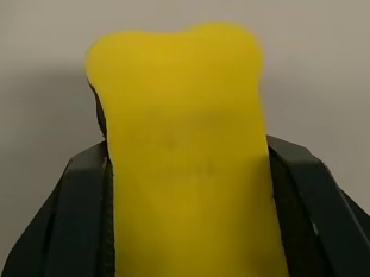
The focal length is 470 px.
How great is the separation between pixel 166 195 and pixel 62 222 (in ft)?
0.071

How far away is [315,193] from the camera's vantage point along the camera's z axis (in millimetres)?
74

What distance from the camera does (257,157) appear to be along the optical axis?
0.287 ft

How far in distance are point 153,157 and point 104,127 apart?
15 mm

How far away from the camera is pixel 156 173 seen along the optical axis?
0.279 feet

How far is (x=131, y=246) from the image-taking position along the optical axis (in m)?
0.079

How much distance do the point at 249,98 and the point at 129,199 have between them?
0.031 metres

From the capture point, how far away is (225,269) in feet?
0.257

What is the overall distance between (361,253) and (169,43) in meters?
0.055

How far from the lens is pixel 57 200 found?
7.4 cm

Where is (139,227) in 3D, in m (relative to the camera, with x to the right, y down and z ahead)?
(-0.008, 0.015, 0.081)

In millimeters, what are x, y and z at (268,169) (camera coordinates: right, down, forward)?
(15, 5, 87)

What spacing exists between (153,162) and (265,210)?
21 millimetres

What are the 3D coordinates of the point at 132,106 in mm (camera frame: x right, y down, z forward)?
(-10, -6, 91)

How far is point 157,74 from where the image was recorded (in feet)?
0.311

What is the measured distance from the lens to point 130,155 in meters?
0.086

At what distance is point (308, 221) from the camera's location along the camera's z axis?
2.77 inches

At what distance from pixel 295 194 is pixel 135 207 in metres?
0.027
